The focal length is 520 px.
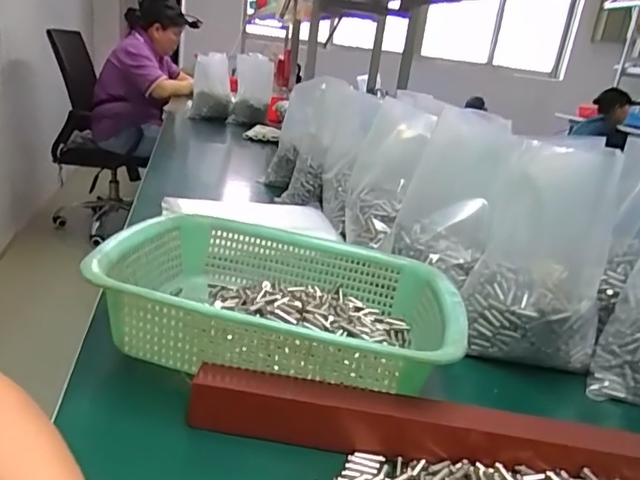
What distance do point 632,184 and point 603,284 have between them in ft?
0.373

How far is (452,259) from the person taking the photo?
0.578m

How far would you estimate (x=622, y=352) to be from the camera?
0.481 meters

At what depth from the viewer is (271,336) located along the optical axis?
1.195 ft

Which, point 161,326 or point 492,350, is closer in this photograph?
point 161,326

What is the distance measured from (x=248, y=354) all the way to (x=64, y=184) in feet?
8.347

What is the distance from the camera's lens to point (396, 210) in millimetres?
710

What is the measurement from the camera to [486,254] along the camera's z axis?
23.01 inches

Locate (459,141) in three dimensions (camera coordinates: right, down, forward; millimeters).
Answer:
(173, -121, 637)

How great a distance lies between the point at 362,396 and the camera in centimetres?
36.7

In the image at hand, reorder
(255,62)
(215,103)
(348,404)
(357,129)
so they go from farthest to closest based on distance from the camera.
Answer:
(255,62) > (215,103) > (357,129) > (348,404)

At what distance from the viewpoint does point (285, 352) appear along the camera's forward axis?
368 millimetres

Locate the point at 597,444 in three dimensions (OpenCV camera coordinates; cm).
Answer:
(18.8, 13.8, 34.9)

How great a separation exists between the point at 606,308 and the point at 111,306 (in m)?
0.497

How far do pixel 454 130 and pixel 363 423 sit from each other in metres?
0.409

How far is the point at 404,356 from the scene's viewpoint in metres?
0.346

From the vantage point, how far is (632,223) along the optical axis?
553 mm

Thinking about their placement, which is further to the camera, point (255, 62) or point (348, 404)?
point (255, 62)

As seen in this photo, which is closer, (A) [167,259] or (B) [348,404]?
(B) [348,404]

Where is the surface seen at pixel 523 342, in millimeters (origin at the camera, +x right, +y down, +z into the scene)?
(193, 97, 490)

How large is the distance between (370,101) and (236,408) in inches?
22.14

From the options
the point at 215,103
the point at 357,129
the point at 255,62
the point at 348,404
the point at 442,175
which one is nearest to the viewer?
the point at 348,404

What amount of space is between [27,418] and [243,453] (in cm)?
13.9
